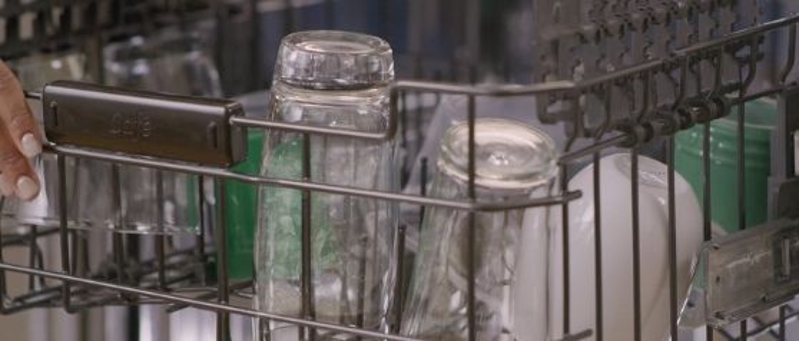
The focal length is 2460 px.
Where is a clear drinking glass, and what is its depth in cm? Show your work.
Position in the image: (146, 184)
Opposite edges: (129, 231), (169, 33)
Span in the image = sqrt((169 - 129)^2 + (231 - 33)^2) = 202 px
True span: about 12.2 cm
Depth = focal length * true span / span in the image = 2460 * 12.2 / 202 = 148.6 cm
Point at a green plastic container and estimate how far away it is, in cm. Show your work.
Position in the image: (242, 209)
Opposite edges: (235, 278), (252, 129)
Span in the image = sqrt((252 - 235)^2 + (278 - 129)^2) = 150 px
True span: about 8.7 cm
Depth = focal length * true span / span in the image = 2460 * 8.7 / 150 = 142.7 cm
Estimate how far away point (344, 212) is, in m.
1.151
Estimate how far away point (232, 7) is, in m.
1.699
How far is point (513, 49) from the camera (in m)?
1.768
